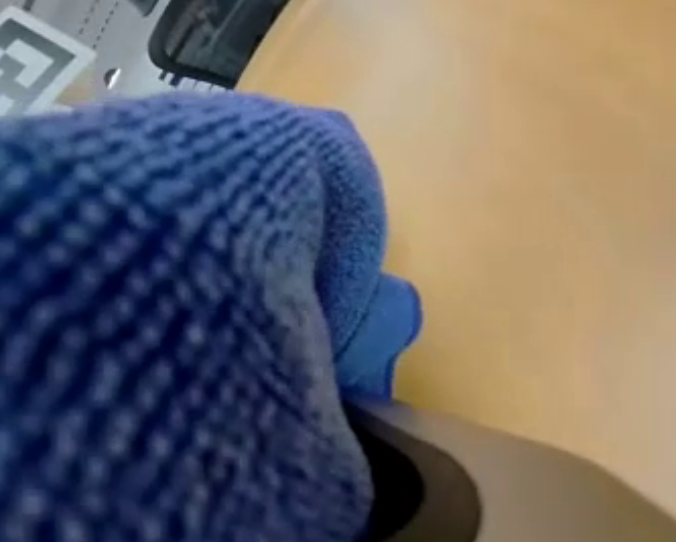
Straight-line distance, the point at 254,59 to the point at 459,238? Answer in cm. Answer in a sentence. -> Measured point to point, the point at 254,59 and the point at 459,238 are 60.8 cm apart.
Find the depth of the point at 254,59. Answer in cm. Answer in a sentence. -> Seen from the camera, the point at 254,59 lies at a depth of 52.6 cm.
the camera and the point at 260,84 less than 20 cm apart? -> No.
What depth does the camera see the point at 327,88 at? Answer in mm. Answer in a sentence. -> The range from the camera to the point at 327,88 is 274 mm.
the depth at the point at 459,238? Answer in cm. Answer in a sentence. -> From the viewpoint of this photo, the point at 459,238 is 14.3 cm away.
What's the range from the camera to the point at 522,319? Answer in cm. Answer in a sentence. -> The point at 522,319 has a depth from the camera of 11.4 cm.
